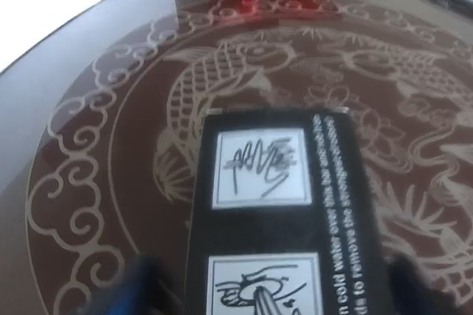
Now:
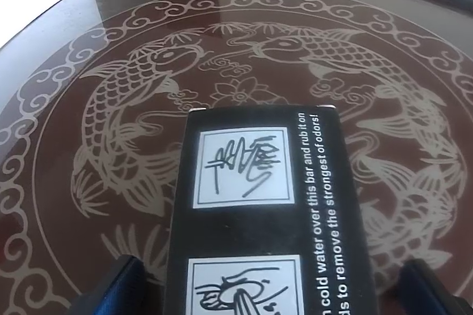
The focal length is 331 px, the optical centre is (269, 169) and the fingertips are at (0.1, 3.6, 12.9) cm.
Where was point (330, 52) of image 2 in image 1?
[416, 73]
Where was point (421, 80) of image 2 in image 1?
out of view
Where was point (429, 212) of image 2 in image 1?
out of view
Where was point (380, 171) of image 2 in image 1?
[459, 194]
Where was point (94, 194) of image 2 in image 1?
[180, 179]
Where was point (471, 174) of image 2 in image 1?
out of view
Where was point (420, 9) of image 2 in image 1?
out of view
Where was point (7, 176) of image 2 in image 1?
[78, 146]
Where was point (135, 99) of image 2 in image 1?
[226, 89]
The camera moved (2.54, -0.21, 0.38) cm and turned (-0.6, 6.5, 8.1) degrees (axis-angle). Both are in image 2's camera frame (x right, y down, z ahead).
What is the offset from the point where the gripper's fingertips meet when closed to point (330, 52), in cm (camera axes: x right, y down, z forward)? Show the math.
Same point in image 1: (416, 73)
Lens distortion: too large to triangulate
Depth ~ 20.6 cm
Right of the camera ~ 4.1 cm
Down from the camera ~ -7.7 cm
From the fingertips = (right, down, depth) - fingertips = (4.1, -7.7, 20.6) - (0.1, 3.6, 12.9) = (4.0, -11.3, 7.7) cm
Is that point where the fingertips would close? no
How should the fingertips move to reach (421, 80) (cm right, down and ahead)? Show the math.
Same point in image 1: out of view, so can't triangulate
Depth ~ 19.2 cm
Right of the camera ~ 9.8 cm
Down from the camera ~ -5.7 cm
From the fingertips = (right, down, depth) - fingertips = (9.8, -5.7, 19.2) - (0.1, 3.6, 12.9) = (9.7, -9.3, 6.3) cm
Is that point where the fingertips would close? no
